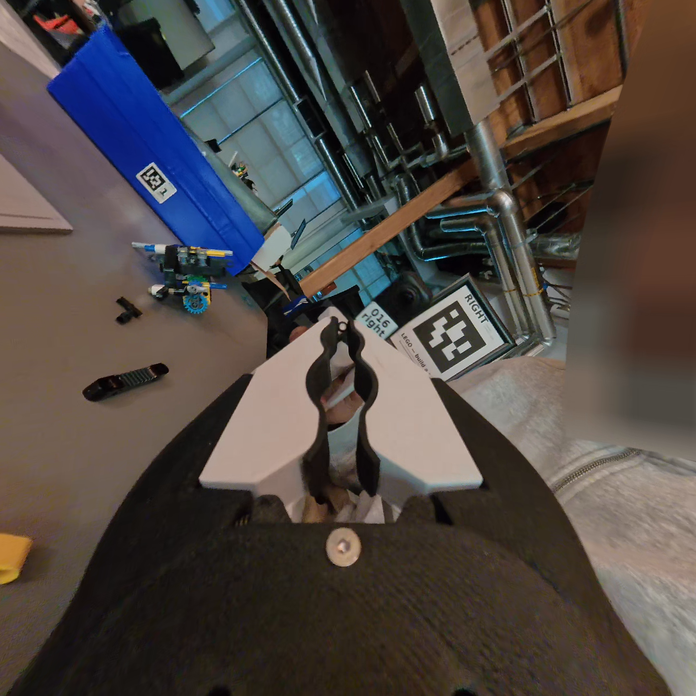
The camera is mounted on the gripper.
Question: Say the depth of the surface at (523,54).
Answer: The camera is separated from the surface at (523,54) by 2.42 m.

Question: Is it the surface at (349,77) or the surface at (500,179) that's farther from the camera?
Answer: Checking the surface at (349,77) against the surface at (500,179), the farther from the camera turns out to be the surface at (349,77).

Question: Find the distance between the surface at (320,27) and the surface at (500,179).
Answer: The distance separating the surface at (320,27) and the surface at (500,179) is roughly 3.21 m.

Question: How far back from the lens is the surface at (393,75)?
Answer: The surface at (393,75) appears at a camera distance of 3.46 m.

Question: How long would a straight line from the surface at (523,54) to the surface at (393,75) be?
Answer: The surface at (523,54) and the surface at (393,75) sit about 1.60 m from each other.

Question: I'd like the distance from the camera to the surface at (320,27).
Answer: Along the camera's viewing axis, the surface at (320,27) is 3.62 m out.

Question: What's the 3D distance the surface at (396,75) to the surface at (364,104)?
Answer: In the real scene, the surface at (396,75) and the surface at (364,104) are separated by 0.70 m, point to point.

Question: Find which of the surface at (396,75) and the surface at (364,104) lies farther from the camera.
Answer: Between the surface at (396,75) and the surface at (364,104), the greater distance from the camera belongs to the surface at (364,104).

